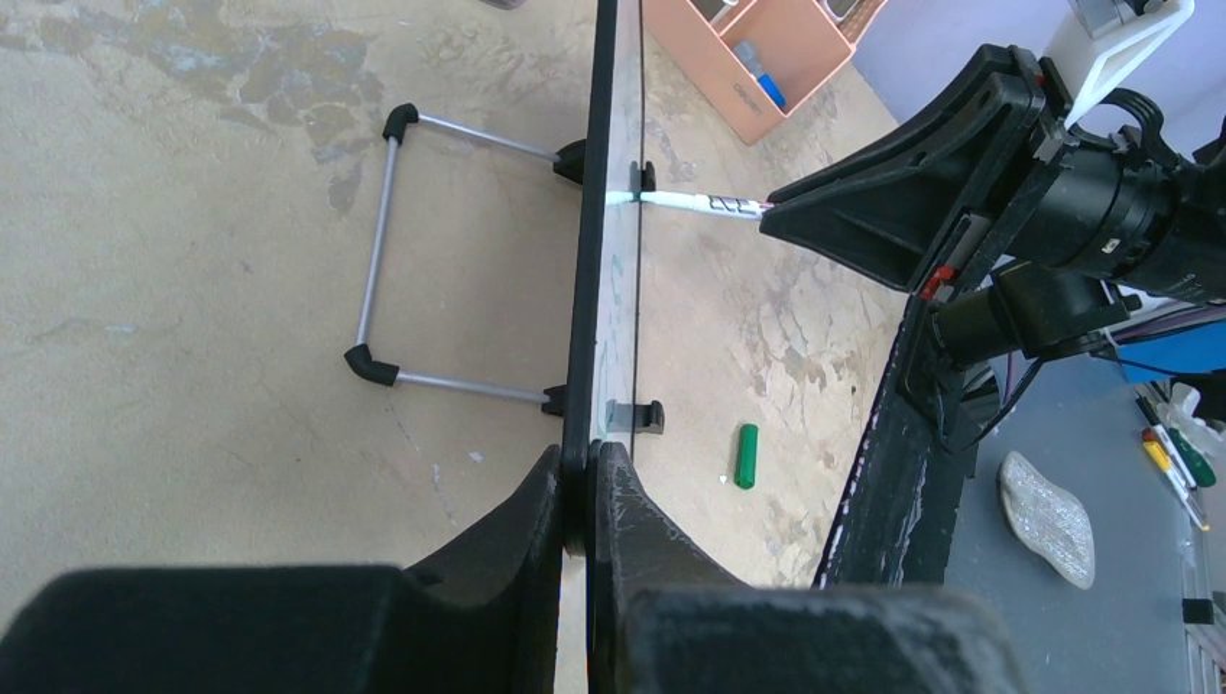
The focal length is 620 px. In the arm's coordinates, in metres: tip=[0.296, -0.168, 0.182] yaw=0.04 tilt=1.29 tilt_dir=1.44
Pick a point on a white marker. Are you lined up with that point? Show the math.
White marker: at (722, 206)
Spot straight below the gripper: (411, 535)
Gap right in the picture ≈ 0.115 m
Gap up in the picture ≈ 0.166 m
Picture right, in the arm's axes = (cos(yaw), sin(yaw)) = (cos(0.04), sin(0.04)) = (0.999, 0.040)
Picture up, in the arm's axes = (-sin(yaw), cos(yaw)) = (-0.040, 0.999)
Move = gap right · picture right + gap up · picture up = 0.115 · (0.999, 0.040) + 0.166 · (-0.040, 0.999) = (0.108, 0.170) m
Goal = tip + move = (0.296, -0.168) + (0.108, 0.170) = (0.404, 0.002) m
Distance to move = √(0.108² + 0.170²) = 0.201 m
Lined up (within 0.02 m)? 0.201 ≥ 0.02, so no
